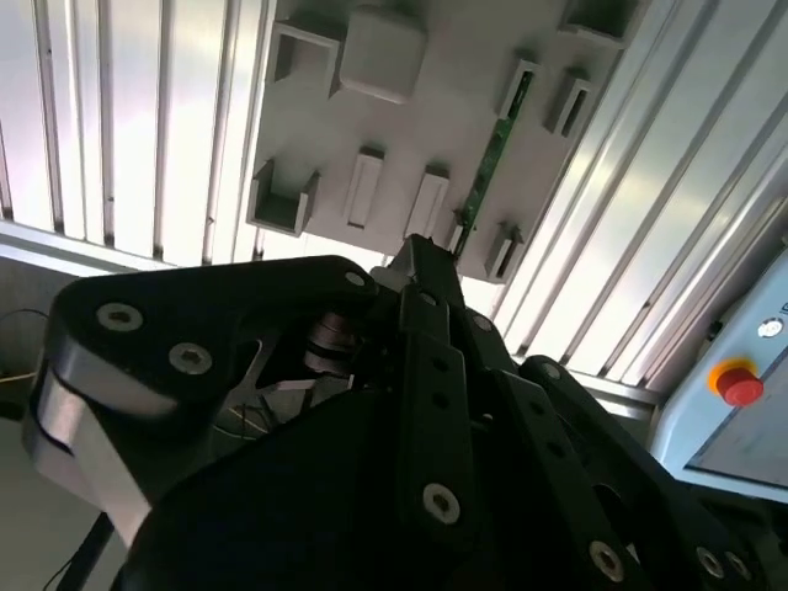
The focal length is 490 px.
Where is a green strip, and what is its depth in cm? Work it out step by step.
Location: (501, 129)
Edge pixels: (456, 245), (525, 71)
Size in the image = sqrt((525 - 456)**2 + (245 - 71)**2) = 187 px
Actual size ~ 11.9 cm
Distance = focal length * actual size / size in the image = 490 * 11.9 / 187 = 31.2 cm
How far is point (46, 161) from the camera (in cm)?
36.0
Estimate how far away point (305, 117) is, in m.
0.33
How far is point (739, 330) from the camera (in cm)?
36.1
